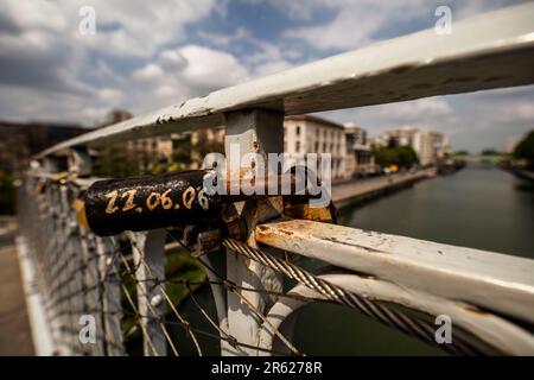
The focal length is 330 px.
- What is the real-world size of the black padlock body at its longest? I need it in millimetres.
- Approx. 79 millimetres.
- Does the width of the black padlock body exceed 10 millimetres?
- Yep.
